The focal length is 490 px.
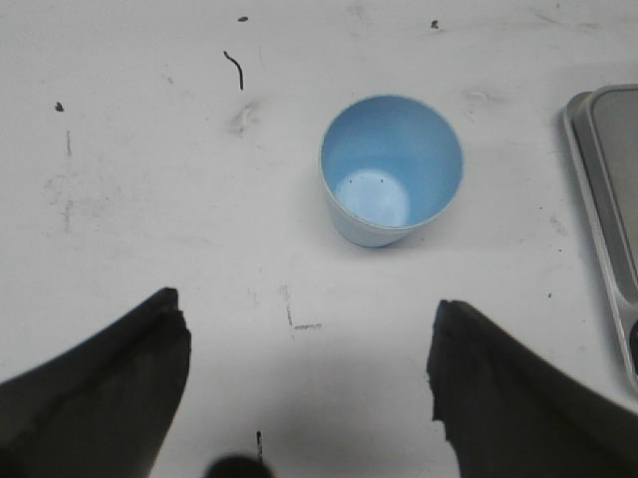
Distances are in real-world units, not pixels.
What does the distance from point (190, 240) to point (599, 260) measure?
0.851 ft

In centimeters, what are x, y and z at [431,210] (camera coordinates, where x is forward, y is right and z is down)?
(29.0, 6.6, -0.4)

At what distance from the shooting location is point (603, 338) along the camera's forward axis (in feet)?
1.02

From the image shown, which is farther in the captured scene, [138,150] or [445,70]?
[445,70]

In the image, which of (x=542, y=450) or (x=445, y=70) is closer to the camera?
(x=542, y=450)

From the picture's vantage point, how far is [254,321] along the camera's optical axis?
0.31m

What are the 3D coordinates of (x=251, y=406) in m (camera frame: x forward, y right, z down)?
(0.291, -0.040, 0.113)

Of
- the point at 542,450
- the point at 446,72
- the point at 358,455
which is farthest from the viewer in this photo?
the point at 446,72

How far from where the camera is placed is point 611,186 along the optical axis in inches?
11.91

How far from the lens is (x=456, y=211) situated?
1.097ft

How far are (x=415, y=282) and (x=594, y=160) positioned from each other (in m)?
0.14

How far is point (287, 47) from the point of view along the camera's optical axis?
0.37m

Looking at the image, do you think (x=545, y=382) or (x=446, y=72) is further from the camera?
(x=446, y=72)

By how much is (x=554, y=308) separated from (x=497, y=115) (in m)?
0.14

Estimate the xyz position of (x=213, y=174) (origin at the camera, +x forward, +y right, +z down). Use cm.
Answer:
(33.5, -7.2, -2.9)

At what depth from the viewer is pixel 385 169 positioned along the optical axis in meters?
0.33

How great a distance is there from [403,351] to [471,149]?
149mm

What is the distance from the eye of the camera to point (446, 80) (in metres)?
0.36

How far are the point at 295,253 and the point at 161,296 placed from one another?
214 millimetres

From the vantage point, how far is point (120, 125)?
343 millimetres

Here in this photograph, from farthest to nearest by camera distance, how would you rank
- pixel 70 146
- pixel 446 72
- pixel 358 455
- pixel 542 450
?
pixel 446 72 → pixel 70 146 → pixel 358 455 → pixel 542 450

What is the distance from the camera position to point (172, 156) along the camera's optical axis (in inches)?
13.27

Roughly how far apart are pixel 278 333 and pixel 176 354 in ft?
0.67
